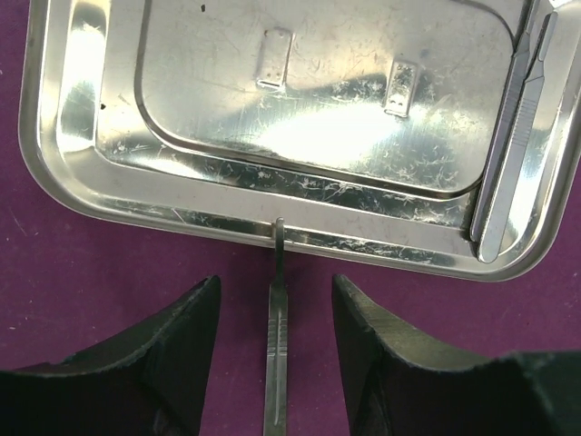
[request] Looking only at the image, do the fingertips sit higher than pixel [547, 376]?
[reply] yes
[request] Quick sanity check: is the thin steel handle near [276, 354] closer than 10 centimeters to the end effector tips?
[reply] yes
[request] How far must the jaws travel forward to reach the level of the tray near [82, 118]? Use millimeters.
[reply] 51 millimeters
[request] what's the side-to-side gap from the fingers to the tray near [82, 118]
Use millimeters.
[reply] 82 millimeters to the left
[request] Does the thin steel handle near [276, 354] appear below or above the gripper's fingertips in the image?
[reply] below
